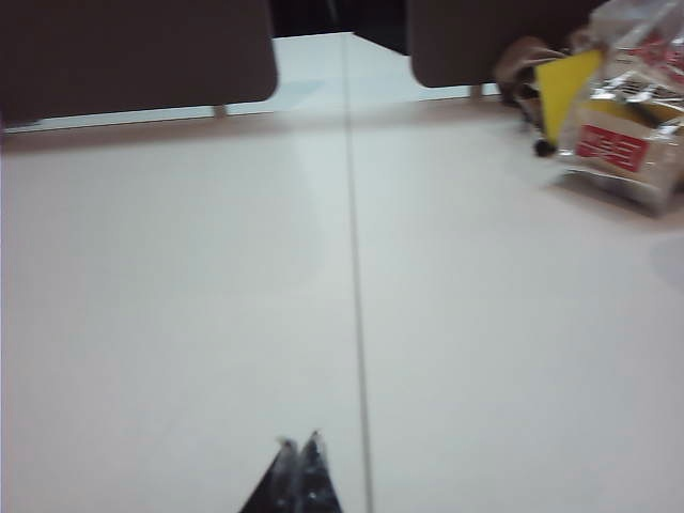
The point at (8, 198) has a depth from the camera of 0.559 meters.
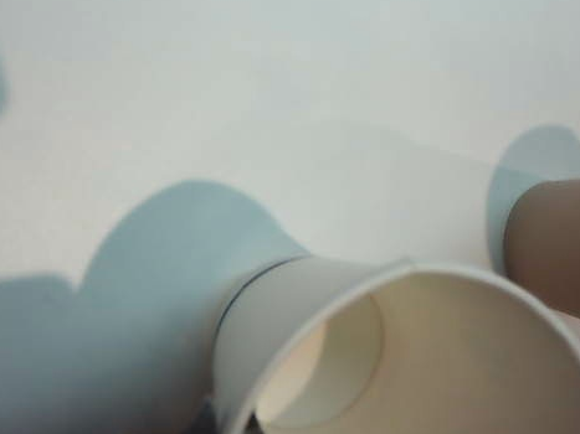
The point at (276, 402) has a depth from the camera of 0.175 meters.
